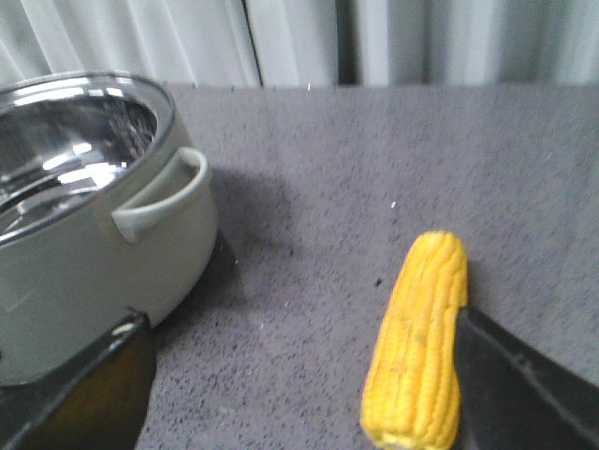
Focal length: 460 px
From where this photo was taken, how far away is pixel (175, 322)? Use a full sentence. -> In camera coordinates, pixel (175, 322) has a depth of 0.354 m.
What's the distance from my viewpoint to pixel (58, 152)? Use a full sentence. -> In camera coordinates, pixel (58, 152) has a depth of 0.426 m.
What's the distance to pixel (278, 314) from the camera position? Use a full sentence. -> Judging by eye, pixel (278, 314) is 0.346 m from the camera.
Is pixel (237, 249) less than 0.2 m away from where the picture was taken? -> no
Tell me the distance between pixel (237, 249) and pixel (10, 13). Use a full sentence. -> The distance from pixel (237, 249) to pixel (10, 13) is 0.607 m.
